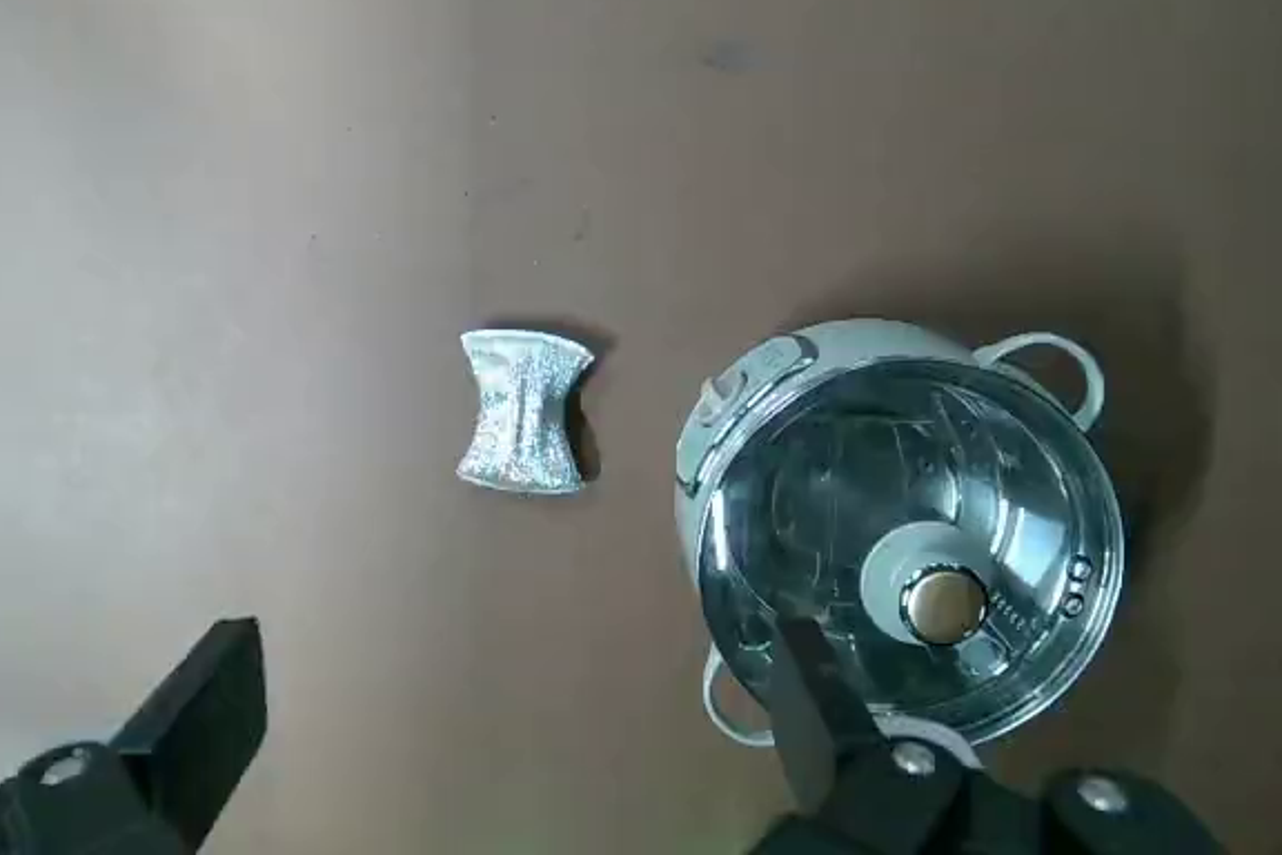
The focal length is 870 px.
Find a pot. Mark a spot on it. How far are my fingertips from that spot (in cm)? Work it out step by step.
Where the fingertips would meet: pixel (525, 626), depth ≈ 15.6 cm
Pot: pixel (884, 486), depth ≈ 59.5 cm
Ahead = object depth − fingertip depth = 59.5 − 15.6 = 43.9 cm
Right of the fingertips ≈ 22.4 cm
Down from the fingertips ≈ 5.8 cm
Straight-line distance = √(ahead² + right² + down²) = √(43.9² + 22.4² + 5.8²) = 49.6 cm
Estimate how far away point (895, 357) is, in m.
0.474
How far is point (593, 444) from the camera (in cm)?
62.6
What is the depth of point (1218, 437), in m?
0.597
